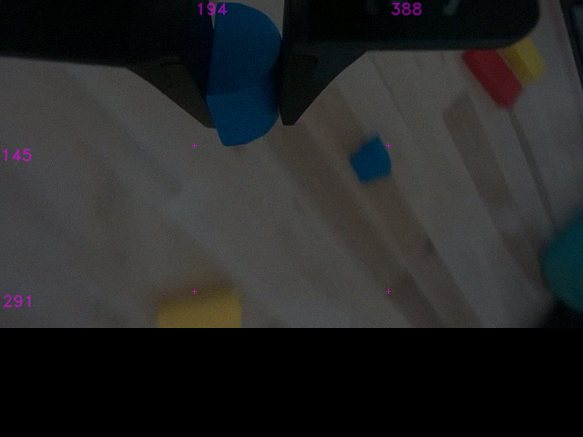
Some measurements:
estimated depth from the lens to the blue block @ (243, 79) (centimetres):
8
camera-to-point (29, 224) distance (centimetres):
19
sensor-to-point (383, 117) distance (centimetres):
29
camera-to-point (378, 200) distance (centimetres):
31
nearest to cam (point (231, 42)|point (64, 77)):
point (231, 42)
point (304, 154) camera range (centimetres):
26
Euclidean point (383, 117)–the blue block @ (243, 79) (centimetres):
24
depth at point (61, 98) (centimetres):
19
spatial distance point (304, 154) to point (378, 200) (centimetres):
10
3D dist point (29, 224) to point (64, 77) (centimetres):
10
